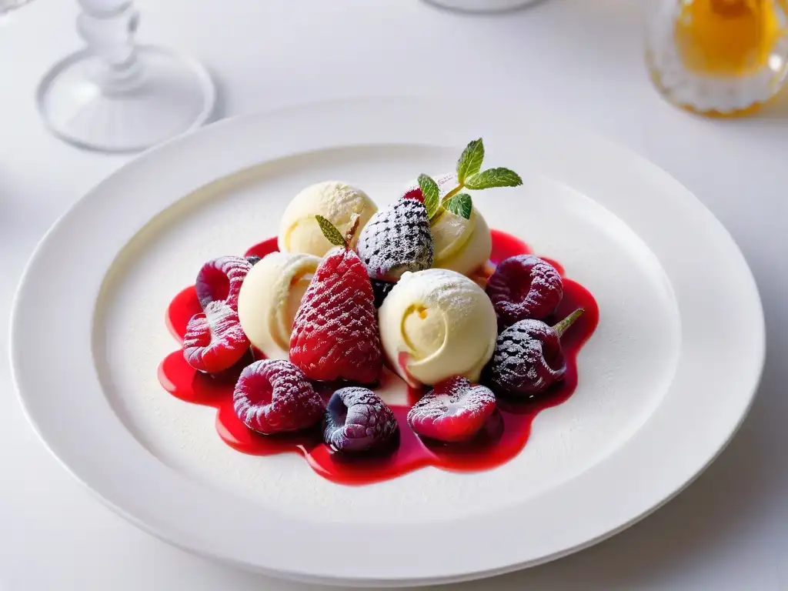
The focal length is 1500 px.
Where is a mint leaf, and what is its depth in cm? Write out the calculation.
Position in the image: (493, 178)
Opposite edges: (465, 181), (522, 178)
Size in the image = √((522 - 465)² + (181 - 178)²) = 57 px
Physical size ≈ 1.9 cm
Depth = focal length · physical size / size in the image = 1500 · 1.9 / 57 = 50.0 cm
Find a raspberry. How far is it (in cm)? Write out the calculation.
Position in the image: (337, 324)
Opposite edges: (337, 379), (340, 247)
Size in the image = √((340 - 337)² + (379 - 247)²) = 132 px
Physical size ≈ 4.2 cm
Depth = focal length · physical size / size in the image = 1500 · 4.2 / 132 = 47.7 cm
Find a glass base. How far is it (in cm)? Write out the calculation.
Position in the image: (125, 99)
Opposite edges: (38, 105), (215, 95)
Size in the image = √((215 - 38)² + (105 - 95)²) = 177 px
Physical size ≈ 7.4 cm
Depth = focal length · physical size / size in the image = 1500 · 7.4 / 177 = 62.7 cm
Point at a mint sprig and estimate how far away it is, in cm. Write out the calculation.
Position in the image: (465, 182)
Opposite edges: (424, 205), (508, 168)
Size in the image = √((508 - 424)² + (205 - 168)²) = 92 px
Physical size ≈ 3.0 cm
Depth = focal length · physical size / size in the image = 1500 · 3.0 / 92 = 48.9 cm
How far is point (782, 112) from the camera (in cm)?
61.6
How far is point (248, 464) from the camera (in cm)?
45.9
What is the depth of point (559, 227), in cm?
54.2
